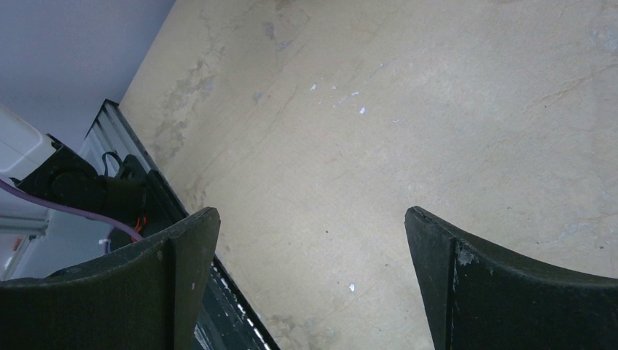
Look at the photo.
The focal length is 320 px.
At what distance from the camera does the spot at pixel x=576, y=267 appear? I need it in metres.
0.196 m
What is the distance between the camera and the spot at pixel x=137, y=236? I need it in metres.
0.445 m
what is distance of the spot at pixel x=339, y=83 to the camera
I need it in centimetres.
33.0 cm
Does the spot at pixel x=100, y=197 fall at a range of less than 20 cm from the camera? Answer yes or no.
No
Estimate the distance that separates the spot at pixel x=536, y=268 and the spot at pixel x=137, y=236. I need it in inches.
19.1 in
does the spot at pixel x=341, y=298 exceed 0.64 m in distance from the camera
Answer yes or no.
No
